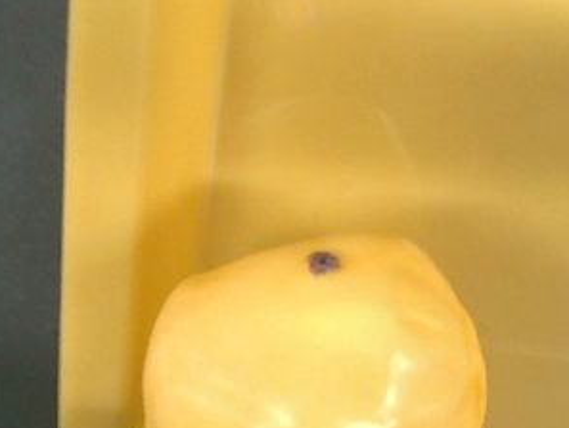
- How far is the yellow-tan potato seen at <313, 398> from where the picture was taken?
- 115 millimeters
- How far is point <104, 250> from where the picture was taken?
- 152 millimeters
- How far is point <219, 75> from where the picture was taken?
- 157 millimeters
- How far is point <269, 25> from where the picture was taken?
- 154 millimeters
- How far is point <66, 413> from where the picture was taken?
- 167 millimeters
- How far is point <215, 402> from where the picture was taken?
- 118 millimeters
